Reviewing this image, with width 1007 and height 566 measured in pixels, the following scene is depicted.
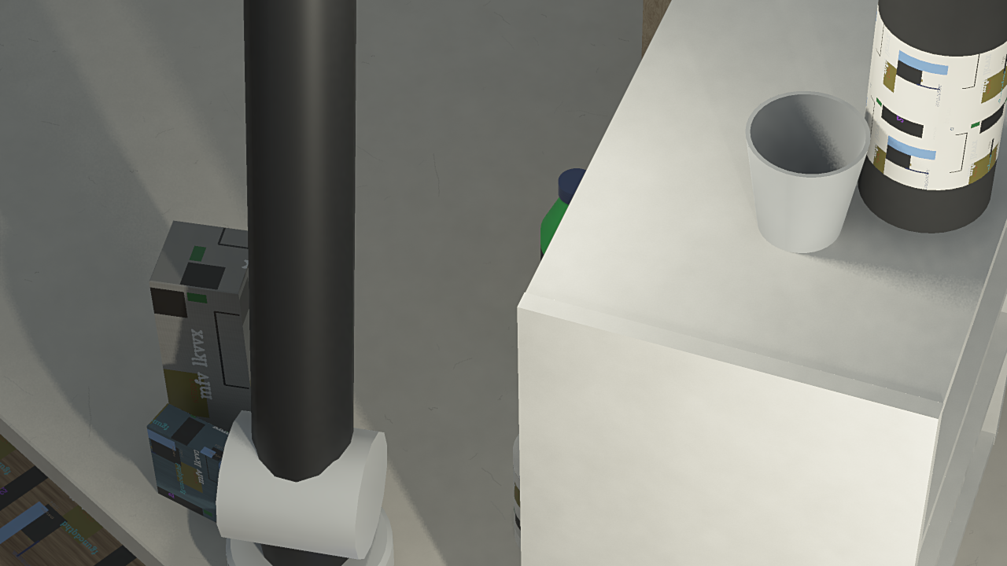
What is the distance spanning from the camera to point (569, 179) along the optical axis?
2168mm

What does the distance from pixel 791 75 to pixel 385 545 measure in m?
0.513

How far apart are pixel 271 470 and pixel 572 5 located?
74.2cm

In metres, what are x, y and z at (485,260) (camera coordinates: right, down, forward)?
(-0.015, -0.020, 2.356)

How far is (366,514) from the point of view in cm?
204.0

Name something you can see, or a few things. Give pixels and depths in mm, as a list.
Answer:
- box [204,321]: 2083 mm

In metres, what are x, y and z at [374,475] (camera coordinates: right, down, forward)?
(-0.098, 0.146, 2.048)

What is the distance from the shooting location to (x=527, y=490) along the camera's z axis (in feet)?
6.070

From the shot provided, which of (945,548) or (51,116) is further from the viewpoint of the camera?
(51,116)

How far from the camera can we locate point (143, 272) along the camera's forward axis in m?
2.352

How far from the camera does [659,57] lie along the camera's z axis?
187.5cm

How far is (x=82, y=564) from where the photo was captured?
330.1cm

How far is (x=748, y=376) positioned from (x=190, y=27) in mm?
1040

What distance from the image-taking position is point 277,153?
1.855 m

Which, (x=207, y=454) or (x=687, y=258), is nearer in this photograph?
(x=687, y=258)

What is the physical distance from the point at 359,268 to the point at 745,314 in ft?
2.298

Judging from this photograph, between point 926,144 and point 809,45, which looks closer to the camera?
point 926,144

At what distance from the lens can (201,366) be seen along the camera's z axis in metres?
2.124
